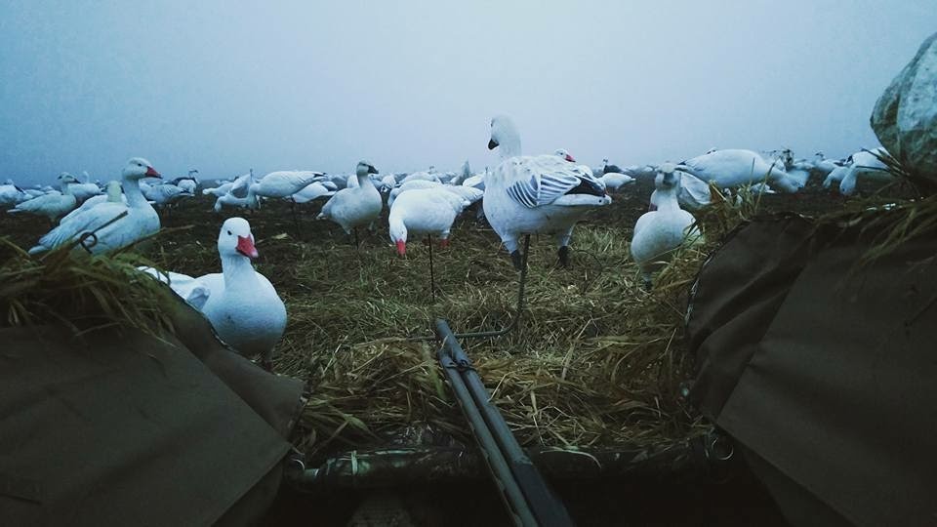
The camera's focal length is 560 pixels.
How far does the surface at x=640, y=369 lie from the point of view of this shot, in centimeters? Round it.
approximately 156 centimeters
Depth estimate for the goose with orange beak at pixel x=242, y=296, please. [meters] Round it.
approximately 1.71 meters
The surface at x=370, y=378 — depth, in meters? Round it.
approximately 1.54 meters
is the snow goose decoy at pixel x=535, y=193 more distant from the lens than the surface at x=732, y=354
yes
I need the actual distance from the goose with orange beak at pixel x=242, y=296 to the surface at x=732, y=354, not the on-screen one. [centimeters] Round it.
approximately 137 centimeters
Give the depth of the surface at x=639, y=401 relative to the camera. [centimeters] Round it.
approximately 146 centimeters
